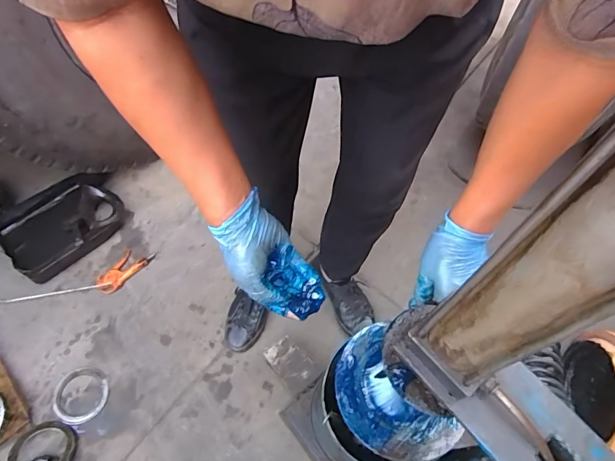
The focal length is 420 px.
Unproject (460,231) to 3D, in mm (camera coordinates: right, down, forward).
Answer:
(178, 1, 490)

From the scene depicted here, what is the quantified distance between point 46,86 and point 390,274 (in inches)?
35.97

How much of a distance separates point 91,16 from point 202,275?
0.86 metres

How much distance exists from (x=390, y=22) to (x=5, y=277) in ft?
3.93

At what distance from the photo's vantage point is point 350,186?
77.6cm

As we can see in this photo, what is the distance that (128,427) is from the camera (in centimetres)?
93.0

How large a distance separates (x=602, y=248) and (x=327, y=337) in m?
0.89

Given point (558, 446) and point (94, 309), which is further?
point (94, 309)

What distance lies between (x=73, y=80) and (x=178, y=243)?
18.53 inches

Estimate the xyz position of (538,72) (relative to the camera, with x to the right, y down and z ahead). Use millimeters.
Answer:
(194, -133, 354)

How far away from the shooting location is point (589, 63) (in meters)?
0.32

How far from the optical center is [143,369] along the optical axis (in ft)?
3.27

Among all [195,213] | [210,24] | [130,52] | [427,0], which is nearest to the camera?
[427,0]

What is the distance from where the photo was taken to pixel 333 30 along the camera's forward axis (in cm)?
29.0

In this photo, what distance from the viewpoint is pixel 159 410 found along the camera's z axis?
3.129 ft

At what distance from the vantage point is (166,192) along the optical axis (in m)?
1.27

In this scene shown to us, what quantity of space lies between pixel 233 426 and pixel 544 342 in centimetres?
83.8

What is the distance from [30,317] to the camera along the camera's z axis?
103.4 centimetres

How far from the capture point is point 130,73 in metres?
0.34

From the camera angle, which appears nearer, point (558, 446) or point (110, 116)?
point (558, 446)

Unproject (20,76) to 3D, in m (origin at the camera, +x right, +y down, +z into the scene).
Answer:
(-0.540, -0.289, 0.779)

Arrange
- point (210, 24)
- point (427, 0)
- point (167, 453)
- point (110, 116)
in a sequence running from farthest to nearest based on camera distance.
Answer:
point (110, 116), point (167, 453), point (210, 24), point (427, 0)

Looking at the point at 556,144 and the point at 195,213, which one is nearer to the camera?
the point at 556,144
